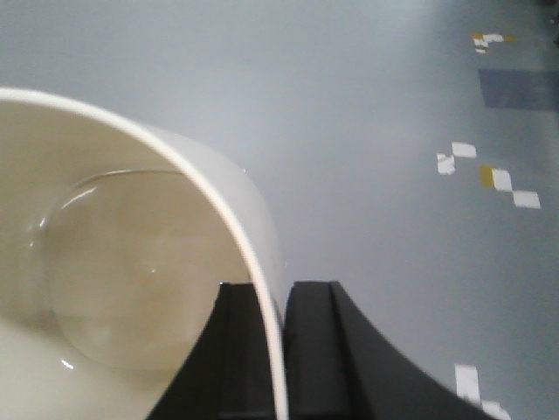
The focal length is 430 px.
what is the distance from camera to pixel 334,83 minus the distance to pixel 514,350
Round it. 0.5 m
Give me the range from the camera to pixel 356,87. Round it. 1.5 m
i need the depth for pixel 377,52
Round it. 1.6 m
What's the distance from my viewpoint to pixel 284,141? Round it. 1.4 m
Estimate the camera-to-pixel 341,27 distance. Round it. 1.5 m
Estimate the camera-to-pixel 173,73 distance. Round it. 1.4 m
